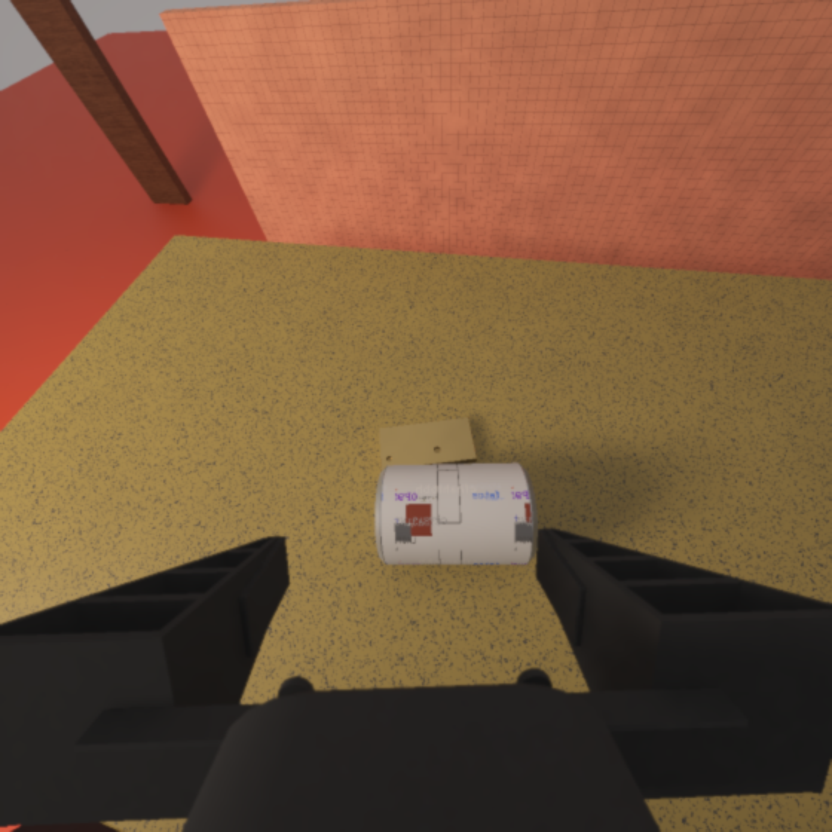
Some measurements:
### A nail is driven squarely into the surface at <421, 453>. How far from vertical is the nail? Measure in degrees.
0

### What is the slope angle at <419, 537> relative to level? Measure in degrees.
40

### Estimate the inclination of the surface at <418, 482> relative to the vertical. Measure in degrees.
68

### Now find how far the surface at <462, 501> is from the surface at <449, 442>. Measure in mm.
101

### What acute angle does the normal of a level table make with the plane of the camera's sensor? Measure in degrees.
60

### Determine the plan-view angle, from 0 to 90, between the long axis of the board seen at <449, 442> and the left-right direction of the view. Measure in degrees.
6

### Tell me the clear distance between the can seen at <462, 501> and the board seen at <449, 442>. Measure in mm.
19

